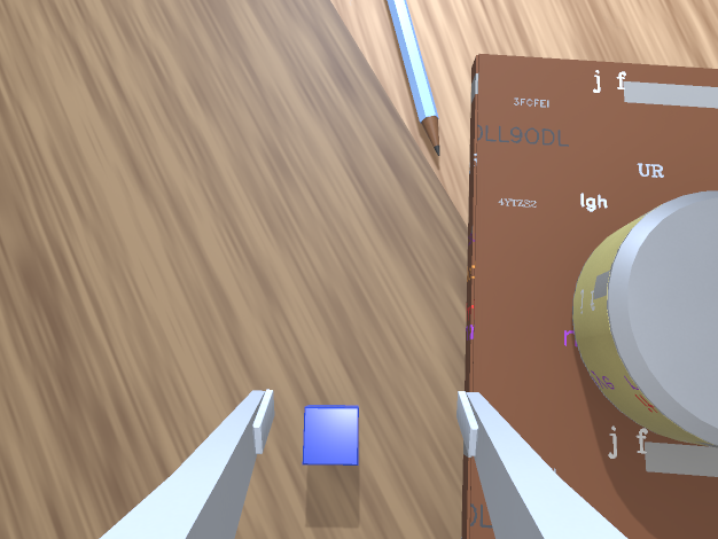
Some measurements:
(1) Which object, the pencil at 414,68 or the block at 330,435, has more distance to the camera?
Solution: the pencil
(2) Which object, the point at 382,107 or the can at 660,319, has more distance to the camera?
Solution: the point at 382,107
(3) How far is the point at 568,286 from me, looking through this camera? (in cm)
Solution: 19.0 cm
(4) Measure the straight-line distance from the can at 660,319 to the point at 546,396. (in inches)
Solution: 1.9 in
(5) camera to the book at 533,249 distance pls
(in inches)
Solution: 7.6 in
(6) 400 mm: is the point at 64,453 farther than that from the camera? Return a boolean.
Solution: false
